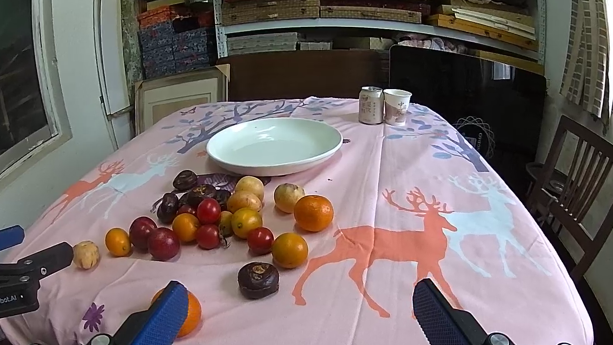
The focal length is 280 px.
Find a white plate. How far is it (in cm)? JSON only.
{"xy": [271, 147], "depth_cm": 55.5}
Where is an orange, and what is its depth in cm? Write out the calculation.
Location: (314, 211)
Endpoints: (293, 213), (333, 213)
Size in the image = 333 - 293 = 40 px
Physical size: about 4.7 cm
Distance = focal length * physical size / size in the image = 280 * 4.7 / 40 = 32.9 cm
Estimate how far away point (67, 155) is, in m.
1.074
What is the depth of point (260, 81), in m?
1.407
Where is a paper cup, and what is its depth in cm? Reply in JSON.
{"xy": [397, 100], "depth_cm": 62.4}
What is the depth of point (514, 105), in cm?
113.3
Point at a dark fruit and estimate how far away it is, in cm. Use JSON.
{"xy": [142, 227], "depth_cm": 30.5}
